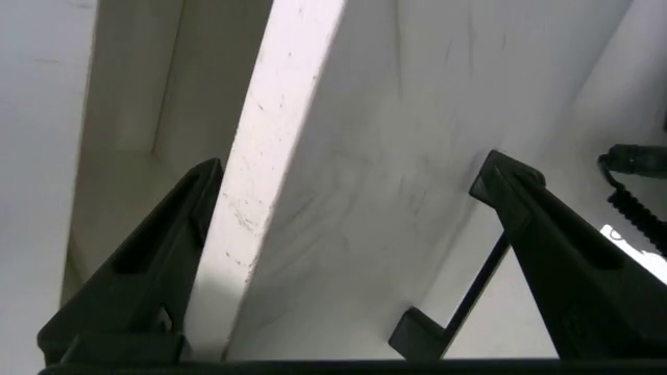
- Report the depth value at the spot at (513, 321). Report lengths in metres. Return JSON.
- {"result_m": 0.478}
